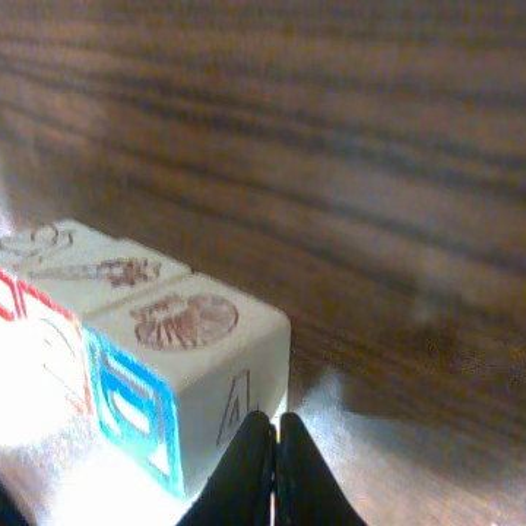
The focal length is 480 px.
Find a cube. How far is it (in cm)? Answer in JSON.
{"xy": [189, 345], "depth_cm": 8.8}
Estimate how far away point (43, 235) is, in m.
0.134
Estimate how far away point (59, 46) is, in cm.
12.4
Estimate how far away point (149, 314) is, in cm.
9.7
